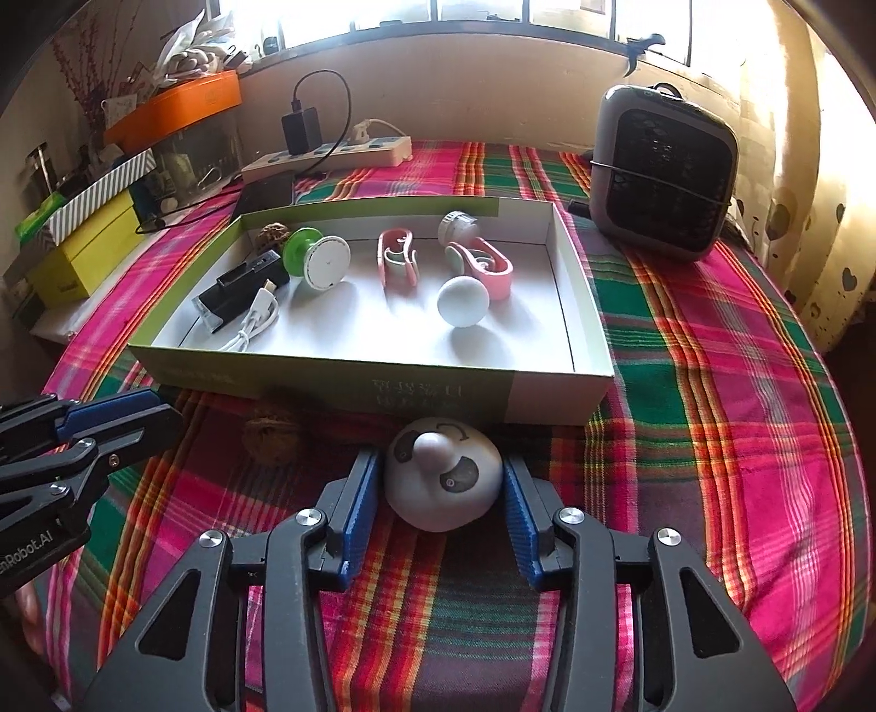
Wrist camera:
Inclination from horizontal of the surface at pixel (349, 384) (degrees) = 89
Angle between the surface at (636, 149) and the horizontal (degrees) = 84
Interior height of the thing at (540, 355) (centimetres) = 3.5
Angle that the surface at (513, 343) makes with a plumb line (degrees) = 88
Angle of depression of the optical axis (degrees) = 49
